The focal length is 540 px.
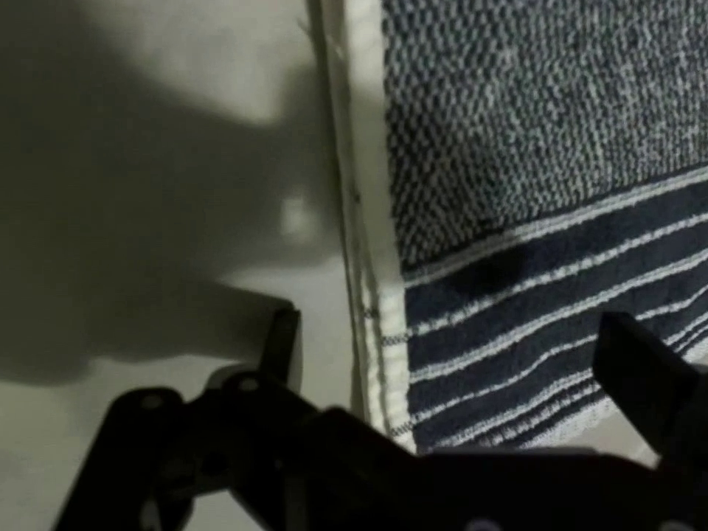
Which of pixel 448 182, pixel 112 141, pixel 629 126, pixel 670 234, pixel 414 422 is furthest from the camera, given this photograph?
pixel 670 234

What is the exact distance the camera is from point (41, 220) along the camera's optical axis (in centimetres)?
11.4

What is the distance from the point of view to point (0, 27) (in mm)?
95

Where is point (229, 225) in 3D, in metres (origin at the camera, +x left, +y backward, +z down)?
(0.031, -0.134, -0.010)

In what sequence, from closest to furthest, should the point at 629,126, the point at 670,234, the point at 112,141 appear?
1. the point at 112,141
2. the point at 629,126
3. the point at 670,234

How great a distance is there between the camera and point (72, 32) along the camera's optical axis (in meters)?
0.10

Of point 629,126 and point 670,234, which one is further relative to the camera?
point 670,234

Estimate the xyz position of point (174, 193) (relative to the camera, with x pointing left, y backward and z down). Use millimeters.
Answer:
(41, -124, -16)

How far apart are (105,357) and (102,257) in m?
0.03

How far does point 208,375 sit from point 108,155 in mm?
68

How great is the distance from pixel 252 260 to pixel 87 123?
50 mm

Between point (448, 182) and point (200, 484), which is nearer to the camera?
point (200, 484)

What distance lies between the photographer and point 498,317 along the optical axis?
183 millimetres

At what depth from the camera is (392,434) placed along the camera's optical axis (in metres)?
0.18

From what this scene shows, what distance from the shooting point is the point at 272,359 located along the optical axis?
0.415 ft

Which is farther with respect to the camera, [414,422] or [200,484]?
[414,422]

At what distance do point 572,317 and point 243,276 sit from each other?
129 millimetres

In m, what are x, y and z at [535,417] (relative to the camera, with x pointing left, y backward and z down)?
(-0.075, -0.225, 0.063)

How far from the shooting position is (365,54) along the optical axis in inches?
4.62

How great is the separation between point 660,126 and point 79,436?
196mm

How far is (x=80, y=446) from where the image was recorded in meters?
0.14

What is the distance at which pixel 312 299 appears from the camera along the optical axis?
6.13 inches
